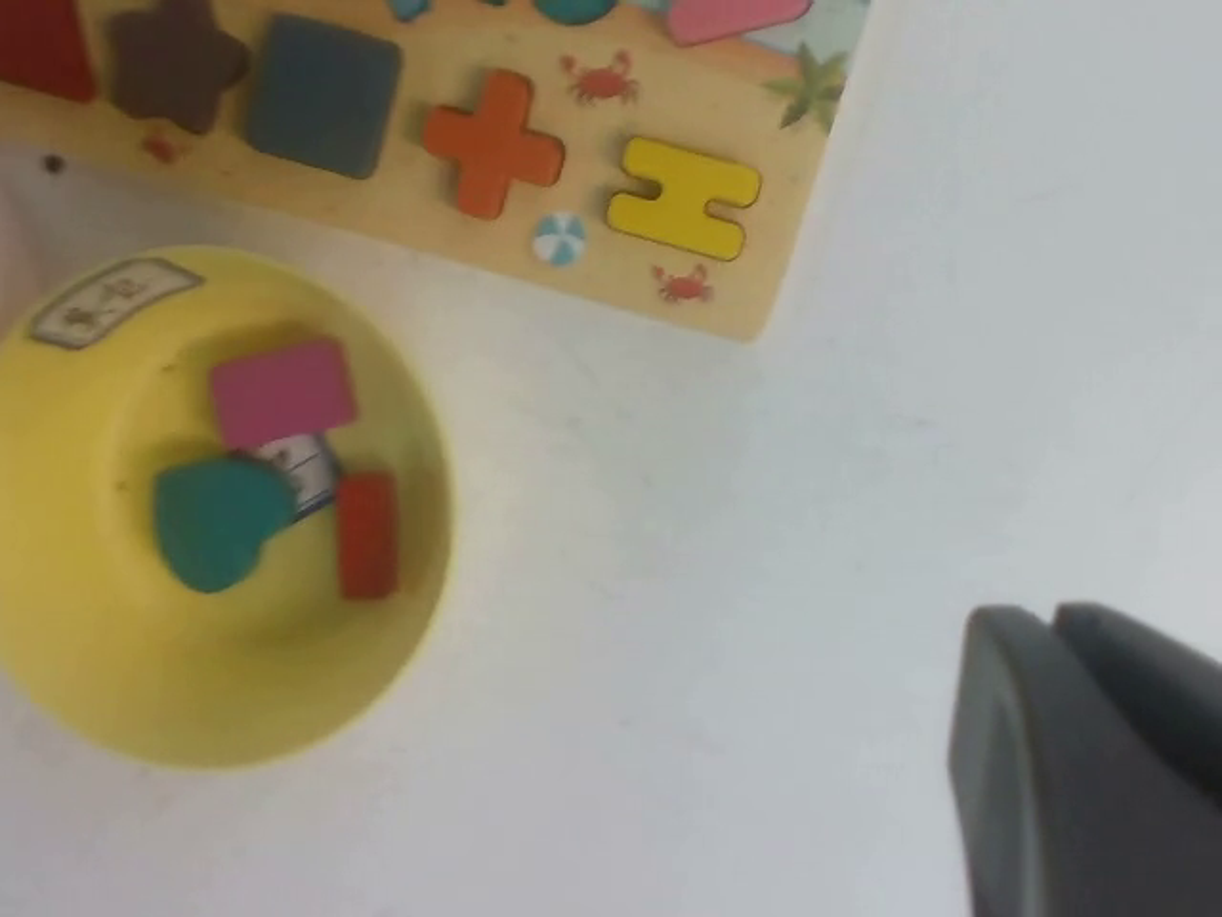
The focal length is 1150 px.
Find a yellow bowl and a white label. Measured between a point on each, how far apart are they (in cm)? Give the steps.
Yellow bowl: at (167, 673), depth ~ 29.9 cm
White label: at (104, 300), depth ~ 27.5 cm
Difference across the image ~ 9.3 cm
Depth difference = 29.9 - 27.5 = 2.4 cm
Distance = sqrt(difference across the image**2 + depth difference**2) = sqrt(9.3**2 + 2.4**2) = 9.6 cm
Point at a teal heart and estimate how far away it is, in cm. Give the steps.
Location: (218, 507)
Edge pixels: (157, 526), (287, 526)
Apparent size = 287 - 157 = 130 px
True size ~ 3.3 cm
Depth = focal length * true size / apparent size = 1150 * 3.3 / 130 = 29.2 cm
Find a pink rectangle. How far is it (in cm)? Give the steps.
Location: (294, 390)
Edge pixels: (215, 411), (349, 378)
Apparent size = sqrt((349 - 215)**2 + (411 - 378)**2) = 138 px
True size ~ 3.6 cm
Depth = focal length * true size / apparent size = 1150 * 3.6 / 138 = 30.0 cm
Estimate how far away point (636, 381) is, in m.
0.30
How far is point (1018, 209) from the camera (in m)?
0.29
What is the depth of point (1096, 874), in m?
0.07
